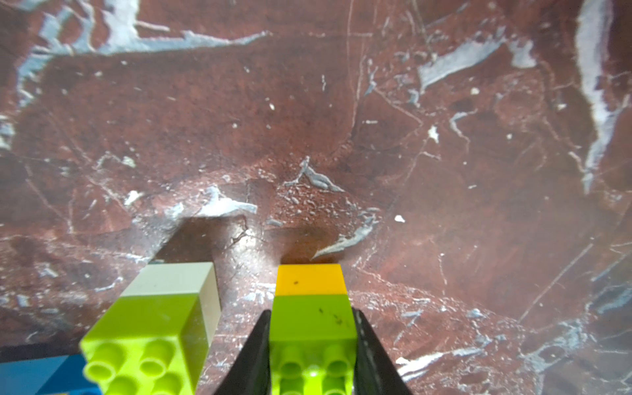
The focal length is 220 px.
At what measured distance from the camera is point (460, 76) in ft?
0.301

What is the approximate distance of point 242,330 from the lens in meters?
0.129

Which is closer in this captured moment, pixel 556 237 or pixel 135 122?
pixel 135 122

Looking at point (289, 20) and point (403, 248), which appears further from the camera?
point (403, 248)

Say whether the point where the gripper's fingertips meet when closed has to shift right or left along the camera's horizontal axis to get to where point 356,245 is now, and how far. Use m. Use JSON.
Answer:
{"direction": "right", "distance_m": 0.023}

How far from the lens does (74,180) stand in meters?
0.093

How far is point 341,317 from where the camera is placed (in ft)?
0.275

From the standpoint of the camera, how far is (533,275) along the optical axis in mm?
133

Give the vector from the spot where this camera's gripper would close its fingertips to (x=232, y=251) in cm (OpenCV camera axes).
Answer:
(-4.0, -2.4, 1.5)

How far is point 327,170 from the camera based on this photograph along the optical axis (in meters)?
0.101

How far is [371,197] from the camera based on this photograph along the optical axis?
107 millimetres

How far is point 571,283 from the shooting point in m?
0.137

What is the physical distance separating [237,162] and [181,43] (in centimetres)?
4.4

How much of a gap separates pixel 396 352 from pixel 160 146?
174mm

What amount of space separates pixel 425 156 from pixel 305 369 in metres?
0.095

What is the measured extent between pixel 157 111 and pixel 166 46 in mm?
22

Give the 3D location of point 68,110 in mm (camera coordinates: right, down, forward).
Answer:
(-93, -30, 85)

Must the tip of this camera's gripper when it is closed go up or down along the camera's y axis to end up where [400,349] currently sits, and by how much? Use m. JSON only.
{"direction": "down", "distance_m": 0.044}

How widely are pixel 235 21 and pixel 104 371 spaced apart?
12.2cm

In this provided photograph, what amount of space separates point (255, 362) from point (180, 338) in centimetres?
3.2

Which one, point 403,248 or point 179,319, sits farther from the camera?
point 403,248

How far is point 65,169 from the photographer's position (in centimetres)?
9.2

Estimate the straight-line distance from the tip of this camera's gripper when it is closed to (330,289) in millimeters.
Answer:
14

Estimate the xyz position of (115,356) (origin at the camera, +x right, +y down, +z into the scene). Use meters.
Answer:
(-0.066, 0.051, 0.074)

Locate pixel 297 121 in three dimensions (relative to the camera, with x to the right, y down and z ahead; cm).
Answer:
(-0.6, -2.8, 9.3)
